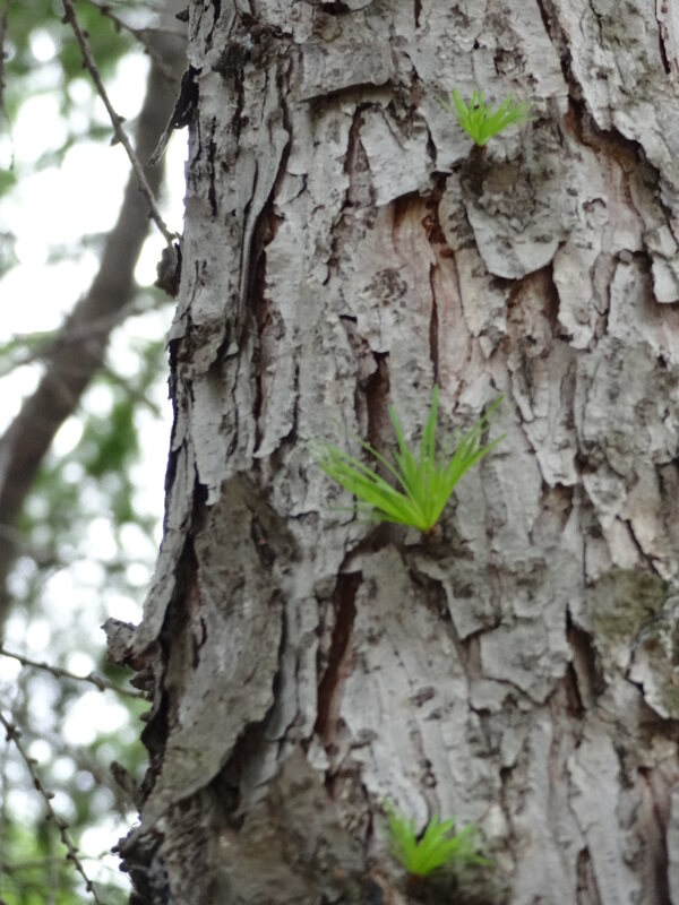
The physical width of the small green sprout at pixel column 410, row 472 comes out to 0.046 m.
